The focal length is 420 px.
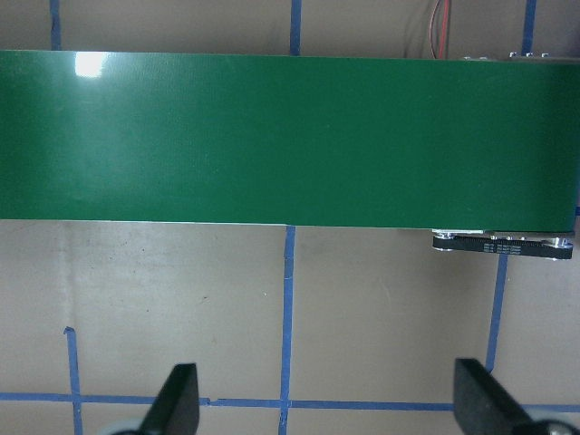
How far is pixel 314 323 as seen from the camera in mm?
482

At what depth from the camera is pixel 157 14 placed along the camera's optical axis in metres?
0.424

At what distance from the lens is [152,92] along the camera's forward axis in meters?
0.370

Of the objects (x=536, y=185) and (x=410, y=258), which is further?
(x=410, y=258)

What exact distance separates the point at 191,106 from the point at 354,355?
1.070 ft

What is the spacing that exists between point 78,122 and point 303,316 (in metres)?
0.302

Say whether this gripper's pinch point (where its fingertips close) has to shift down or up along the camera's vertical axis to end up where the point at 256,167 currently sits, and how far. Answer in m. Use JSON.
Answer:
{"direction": "up", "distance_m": 0.103}

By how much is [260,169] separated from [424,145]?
0.149 meters

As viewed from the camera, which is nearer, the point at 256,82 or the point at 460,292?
the point at 256,82

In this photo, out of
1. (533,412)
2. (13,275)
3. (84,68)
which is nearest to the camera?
(84,68)

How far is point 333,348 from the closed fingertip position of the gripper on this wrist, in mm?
342

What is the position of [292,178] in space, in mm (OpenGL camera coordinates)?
(0, 35, -382)

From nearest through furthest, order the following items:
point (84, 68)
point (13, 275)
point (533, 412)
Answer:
1. point (84, 68)
2. point (13, 275)
3. point (533, 412)

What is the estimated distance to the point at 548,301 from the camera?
1.569 ft

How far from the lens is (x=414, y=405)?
0.500m

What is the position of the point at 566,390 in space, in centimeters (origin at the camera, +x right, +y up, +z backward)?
(32.7, -20.6, -49.8)

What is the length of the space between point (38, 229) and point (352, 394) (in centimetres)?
40.2

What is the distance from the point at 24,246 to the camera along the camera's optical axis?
0.464m

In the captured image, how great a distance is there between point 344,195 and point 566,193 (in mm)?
204

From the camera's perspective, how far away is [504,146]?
0.378 metres

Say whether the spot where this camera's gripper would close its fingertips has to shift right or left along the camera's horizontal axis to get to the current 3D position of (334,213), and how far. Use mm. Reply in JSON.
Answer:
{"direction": "right", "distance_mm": 28}

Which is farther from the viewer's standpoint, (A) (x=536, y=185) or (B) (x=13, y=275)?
(B) (x=13, y=275)

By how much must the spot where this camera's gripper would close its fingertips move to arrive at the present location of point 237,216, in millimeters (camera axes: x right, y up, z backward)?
(-61, 59, -227)

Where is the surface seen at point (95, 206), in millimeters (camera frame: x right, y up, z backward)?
(-180, 10, -385)

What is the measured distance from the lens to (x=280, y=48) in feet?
1.409

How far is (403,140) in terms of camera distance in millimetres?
377

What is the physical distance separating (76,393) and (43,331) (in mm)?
85
